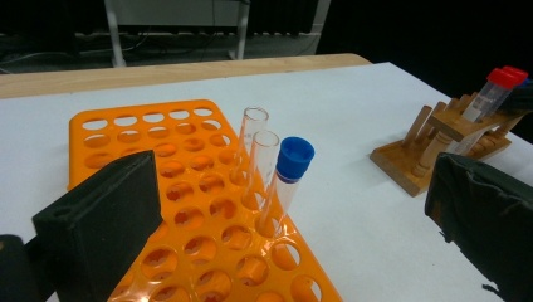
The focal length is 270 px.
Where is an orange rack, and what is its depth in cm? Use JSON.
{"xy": [208, 261], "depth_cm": 15.6}
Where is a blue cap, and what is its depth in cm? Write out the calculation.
Position in the image: (297, 150)
Endpoints: (290, 177), (300, 138)
Span in pixels = sqrt((300 - 290)**2 + (177 - 138)**2) = 40 px
Actual span ~ 1.9 cm
Distance = focal length * actual span / span in pixels = 270 * 1.9 / 40 = 12.8 cm
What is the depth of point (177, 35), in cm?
202.5
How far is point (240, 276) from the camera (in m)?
0.15
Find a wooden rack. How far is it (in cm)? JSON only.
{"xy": [406, 157], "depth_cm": 31.7}
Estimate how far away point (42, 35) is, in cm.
137.0
